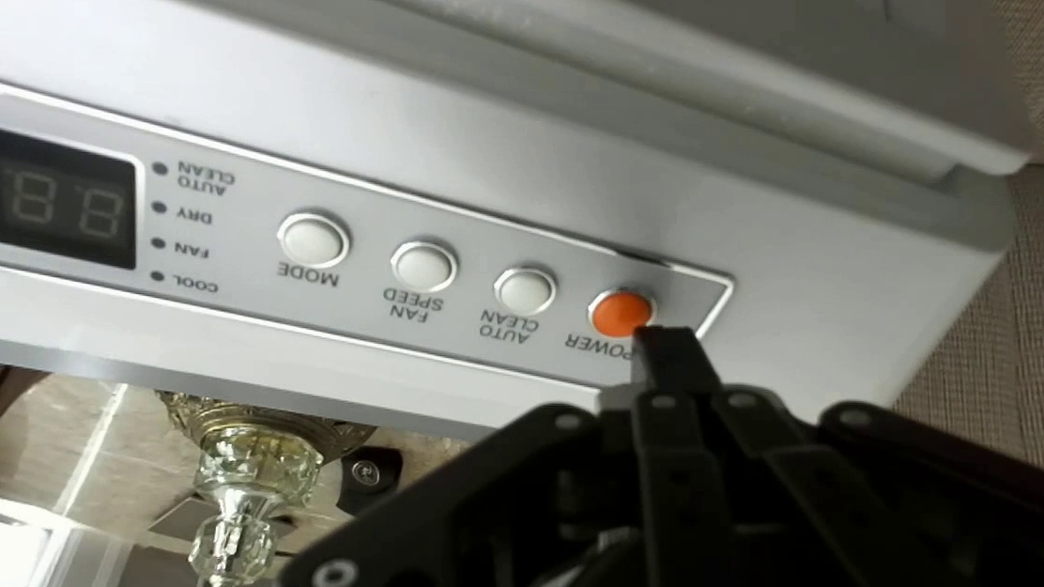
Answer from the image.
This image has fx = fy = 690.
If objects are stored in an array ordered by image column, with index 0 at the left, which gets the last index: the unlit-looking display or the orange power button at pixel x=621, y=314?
The orange power button

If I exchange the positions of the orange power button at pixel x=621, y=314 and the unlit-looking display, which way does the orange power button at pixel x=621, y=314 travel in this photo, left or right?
Left

